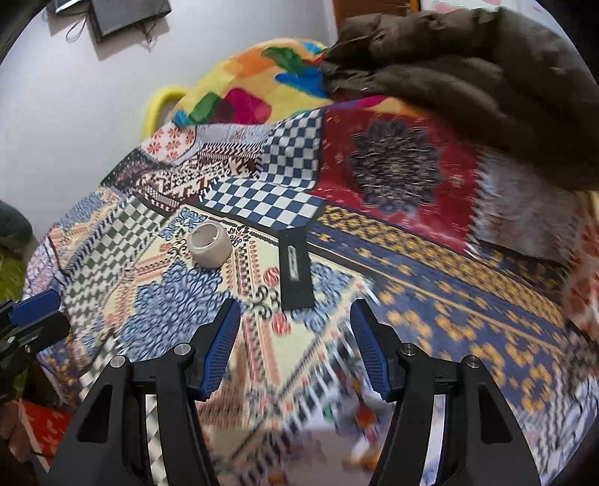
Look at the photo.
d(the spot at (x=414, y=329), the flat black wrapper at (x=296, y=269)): 0.10 m.
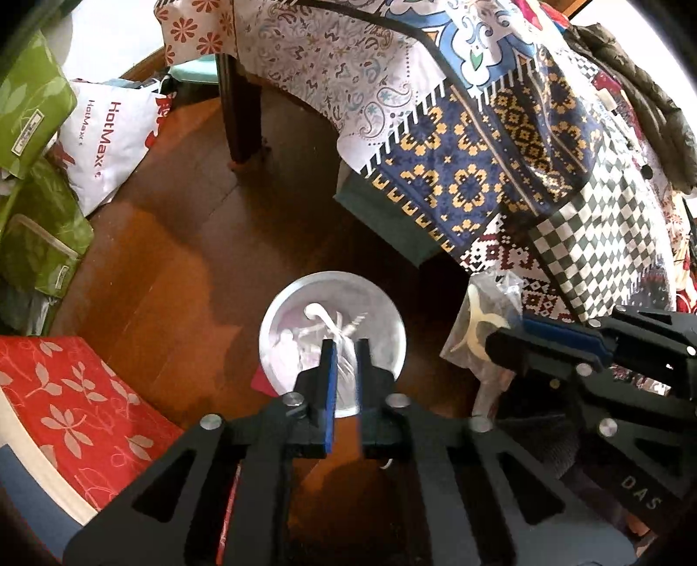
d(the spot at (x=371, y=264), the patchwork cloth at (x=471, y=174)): 0.37 m.
